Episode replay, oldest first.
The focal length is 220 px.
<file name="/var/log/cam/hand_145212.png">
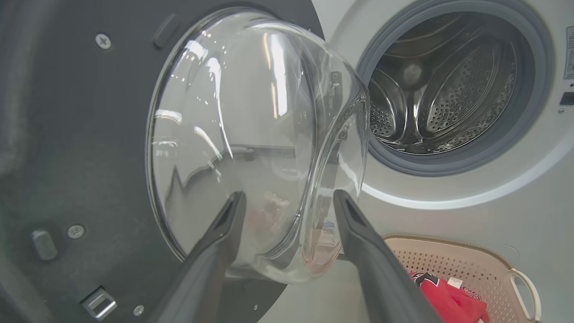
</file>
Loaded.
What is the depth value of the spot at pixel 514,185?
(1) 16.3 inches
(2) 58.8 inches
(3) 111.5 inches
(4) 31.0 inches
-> 1
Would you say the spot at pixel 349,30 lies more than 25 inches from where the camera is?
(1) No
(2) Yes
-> 1
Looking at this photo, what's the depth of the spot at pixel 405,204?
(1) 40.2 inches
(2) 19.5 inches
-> 2
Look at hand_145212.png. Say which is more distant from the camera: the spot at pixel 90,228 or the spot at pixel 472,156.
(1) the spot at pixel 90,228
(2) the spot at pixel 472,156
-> 2
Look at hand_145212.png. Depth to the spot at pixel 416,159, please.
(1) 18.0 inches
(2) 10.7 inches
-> 1
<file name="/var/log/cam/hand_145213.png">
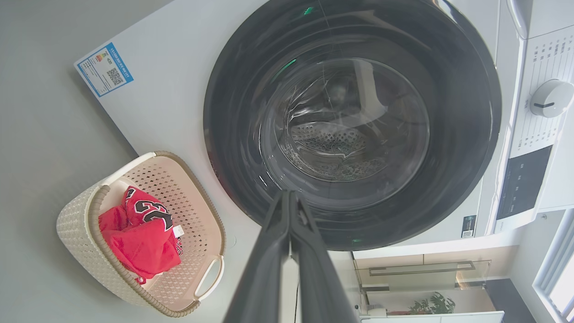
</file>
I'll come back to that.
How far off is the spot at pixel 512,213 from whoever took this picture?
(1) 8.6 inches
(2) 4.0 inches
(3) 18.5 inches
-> 3
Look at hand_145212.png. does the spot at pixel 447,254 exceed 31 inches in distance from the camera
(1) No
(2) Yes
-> 1
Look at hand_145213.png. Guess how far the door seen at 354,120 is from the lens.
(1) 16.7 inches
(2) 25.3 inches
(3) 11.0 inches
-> 1
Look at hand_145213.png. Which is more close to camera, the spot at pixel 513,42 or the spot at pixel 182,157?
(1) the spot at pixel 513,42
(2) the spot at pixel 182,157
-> 1
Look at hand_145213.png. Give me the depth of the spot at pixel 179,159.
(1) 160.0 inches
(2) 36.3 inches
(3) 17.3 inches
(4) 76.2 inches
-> 3
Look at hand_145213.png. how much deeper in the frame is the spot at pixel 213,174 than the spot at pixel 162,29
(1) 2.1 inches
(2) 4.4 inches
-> 2
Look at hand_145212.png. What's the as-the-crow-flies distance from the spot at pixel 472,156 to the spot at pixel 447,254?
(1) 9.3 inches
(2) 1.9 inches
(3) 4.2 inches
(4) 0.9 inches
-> 1
